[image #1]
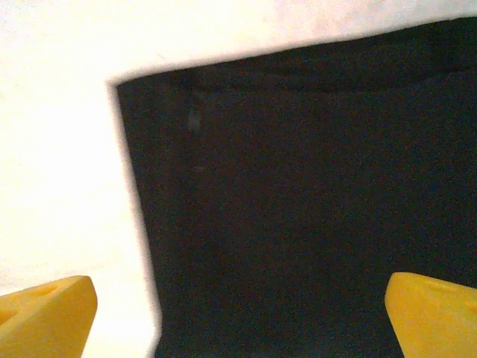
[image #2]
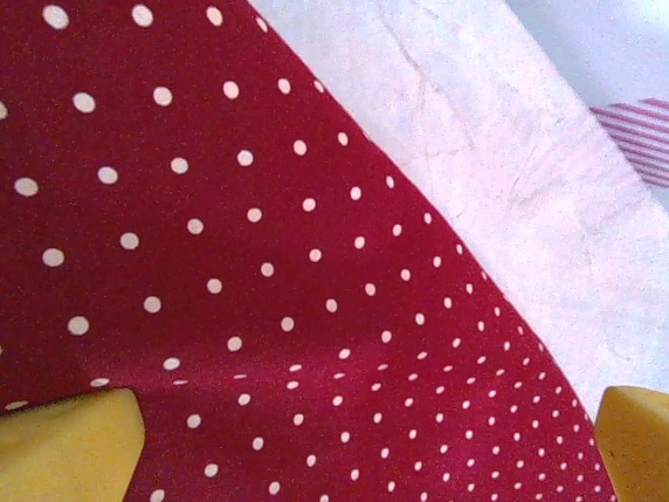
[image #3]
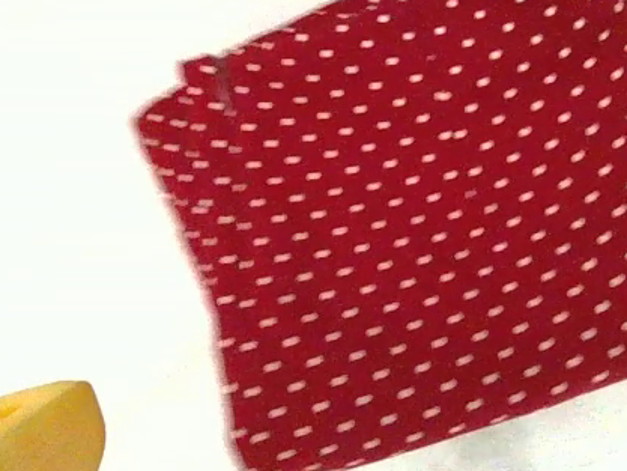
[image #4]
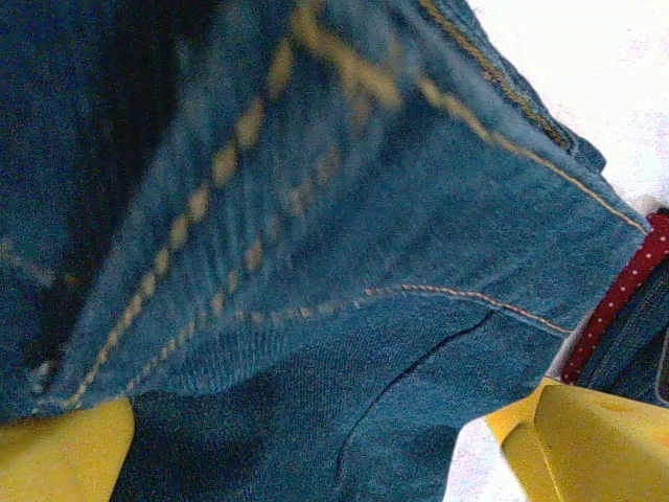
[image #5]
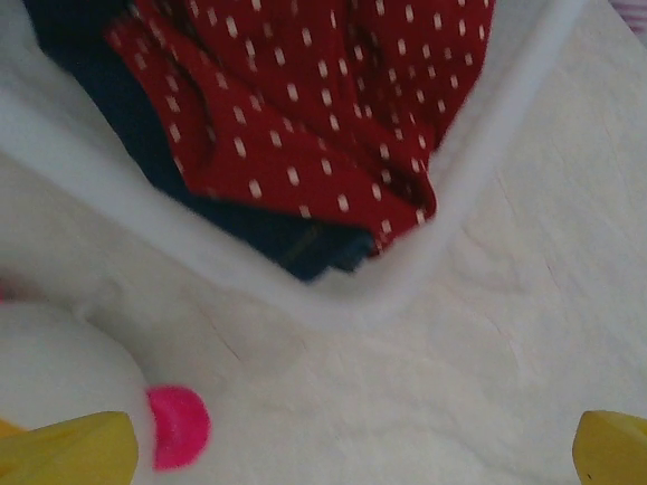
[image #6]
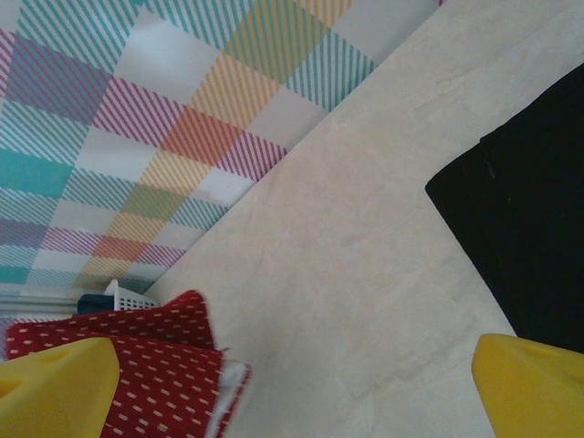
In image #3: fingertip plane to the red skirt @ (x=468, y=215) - 152 mm
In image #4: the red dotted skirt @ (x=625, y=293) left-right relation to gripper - right
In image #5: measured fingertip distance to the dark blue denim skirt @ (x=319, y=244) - 71 mm
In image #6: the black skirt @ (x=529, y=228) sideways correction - 178 mm right
